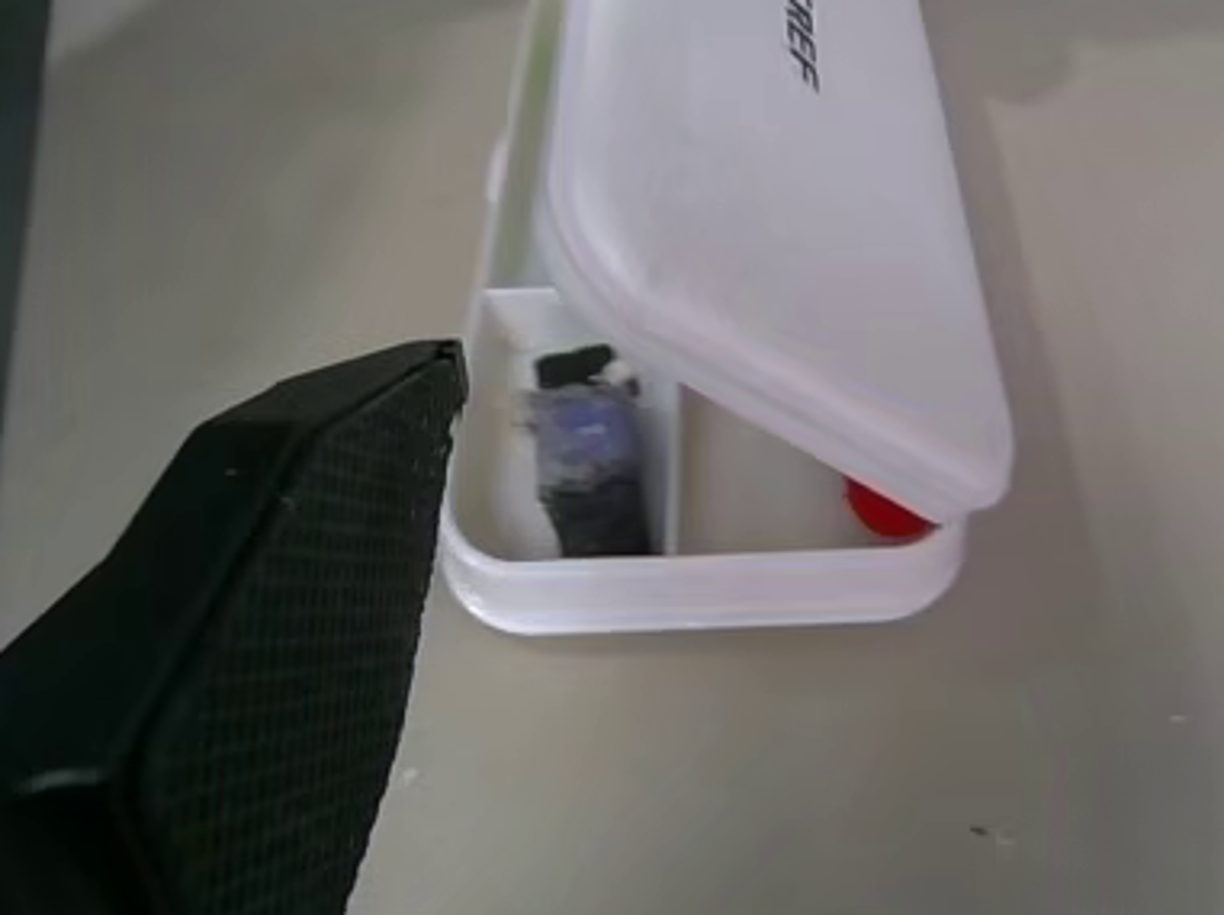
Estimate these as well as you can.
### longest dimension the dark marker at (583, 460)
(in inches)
1.4 in.

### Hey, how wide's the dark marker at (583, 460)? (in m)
0.018 m.

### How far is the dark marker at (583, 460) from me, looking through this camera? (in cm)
21.1 cm.

